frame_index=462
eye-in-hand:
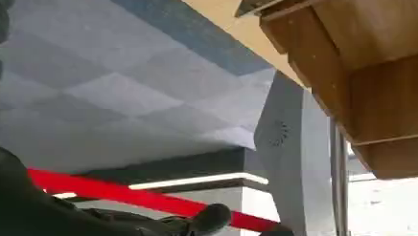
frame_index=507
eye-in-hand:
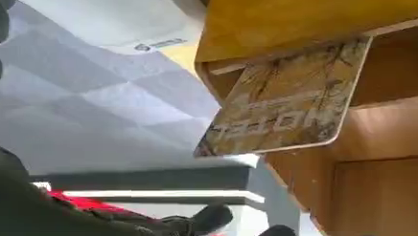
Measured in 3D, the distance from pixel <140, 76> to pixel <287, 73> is 2.2 m.
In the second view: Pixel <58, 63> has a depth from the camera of 2.3 m.
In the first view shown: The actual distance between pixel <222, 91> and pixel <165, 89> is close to 0.3 m.
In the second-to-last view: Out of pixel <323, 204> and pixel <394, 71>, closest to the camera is pixel <394, 71>.
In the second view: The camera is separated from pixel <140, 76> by 2.3 m.
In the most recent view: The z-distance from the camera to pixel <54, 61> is 2.3 m.
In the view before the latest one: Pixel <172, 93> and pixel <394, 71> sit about 2.4 m from each other.
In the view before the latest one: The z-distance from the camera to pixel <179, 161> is 4.0 m.
